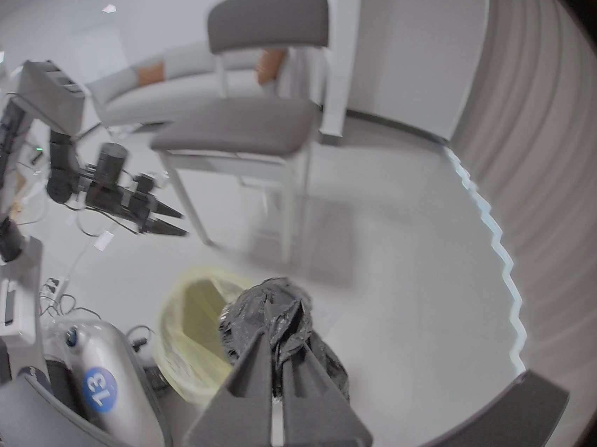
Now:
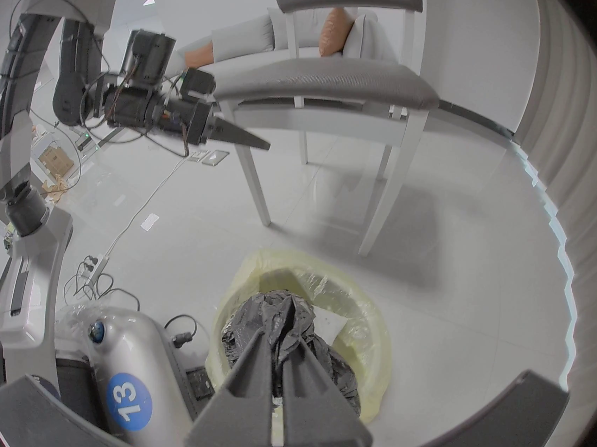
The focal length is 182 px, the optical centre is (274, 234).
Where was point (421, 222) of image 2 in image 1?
[339, 231]
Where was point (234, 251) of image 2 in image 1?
[179, 267]
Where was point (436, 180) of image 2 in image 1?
[357, 192]
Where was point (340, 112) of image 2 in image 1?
[239, 162]
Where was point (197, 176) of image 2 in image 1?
hidden
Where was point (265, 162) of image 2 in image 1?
[207, 184]
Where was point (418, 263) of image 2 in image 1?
[334, 266]
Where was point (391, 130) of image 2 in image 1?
[275, 173]
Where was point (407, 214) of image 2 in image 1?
[326, 225]
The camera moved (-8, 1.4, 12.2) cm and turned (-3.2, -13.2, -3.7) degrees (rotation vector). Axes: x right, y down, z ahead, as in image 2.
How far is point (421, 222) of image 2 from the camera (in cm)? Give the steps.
Match in image 1: (339, 231)
Lens distortion: too large to triangulate
Depth ≈ 52.6 cm
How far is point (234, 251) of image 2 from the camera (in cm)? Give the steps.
Match in image 1: (179, 267)
Lens distortion: too large to triangulate
Depth ≈ 59.8 cm
